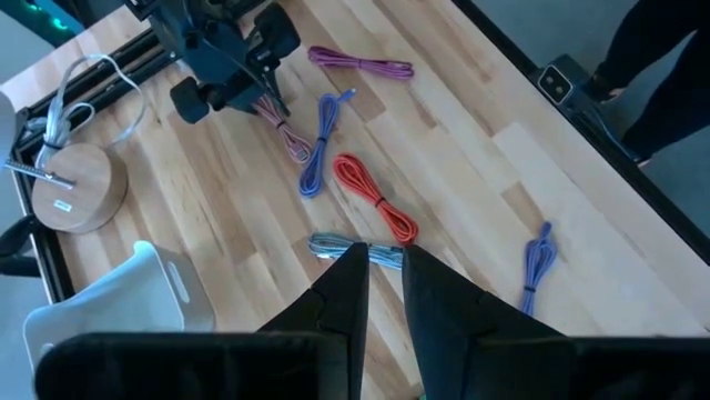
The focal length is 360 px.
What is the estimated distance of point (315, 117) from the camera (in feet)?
1.785

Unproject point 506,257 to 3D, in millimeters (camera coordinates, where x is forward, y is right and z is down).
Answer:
(444, 185, 67)

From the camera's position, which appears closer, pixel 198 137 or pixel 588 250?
pixel 588 250

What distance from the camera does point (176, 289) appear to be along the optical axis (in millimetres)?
432

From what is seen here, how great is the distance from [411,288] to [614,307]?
433 mm

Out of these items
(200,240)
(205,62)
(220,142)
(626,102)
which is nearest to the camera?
(205,62)

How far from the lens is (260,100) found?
55.7cm

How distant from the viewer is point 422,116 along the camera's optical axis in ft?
1.685

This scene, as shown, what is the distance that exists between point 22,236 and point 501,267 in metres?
0.696

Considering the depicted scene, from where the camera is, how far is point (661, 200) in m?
0.430

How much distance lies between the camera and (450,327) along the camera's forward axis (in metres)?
0.067

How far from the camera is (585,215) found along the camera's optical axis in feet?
1.445

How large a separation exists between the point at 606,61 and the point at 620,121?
0.735 ft

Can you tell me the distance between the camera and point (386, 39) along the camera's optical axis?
559 mm

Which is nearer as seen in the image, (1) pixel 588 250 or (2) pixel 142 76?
(1) pixel 588 250

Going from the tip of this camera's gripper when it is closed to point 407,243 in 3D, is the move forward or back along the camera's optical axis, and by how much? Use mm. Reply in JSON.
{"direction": "forward", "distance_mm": 355}

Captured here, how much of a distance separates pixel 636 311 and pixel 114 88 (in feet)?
2.711

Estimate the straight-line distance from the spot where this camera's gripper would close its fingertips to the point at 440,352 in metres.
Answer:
0.039

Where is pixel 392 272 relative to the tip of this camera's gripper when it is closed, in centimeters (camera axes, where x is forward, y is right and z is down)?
(35.4, 3.5, 7.0)

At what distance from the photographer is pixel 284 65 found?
57.9 centimetres

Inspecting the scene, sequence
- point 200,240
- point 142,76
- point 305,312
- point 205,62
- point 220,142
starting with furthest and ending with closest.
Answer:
1. point 142,76
2. point 220,142
3. point 200,240
4. point 205,62
5. point 305,312

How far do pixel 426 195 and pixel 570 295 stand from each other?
0.683 ft

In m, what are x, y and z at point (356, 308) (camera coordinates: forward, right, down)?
(0.067, 0.000, 0.019)

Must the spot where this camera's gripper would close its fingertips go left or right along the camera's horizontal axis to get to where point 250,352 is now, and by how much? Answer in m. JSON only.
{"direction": "left", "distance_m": 0.021}

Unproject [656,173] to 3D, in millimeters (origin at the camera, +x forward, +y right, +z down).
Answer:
(1214, 1021, -100)

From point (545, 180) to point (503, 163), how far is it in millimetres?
56
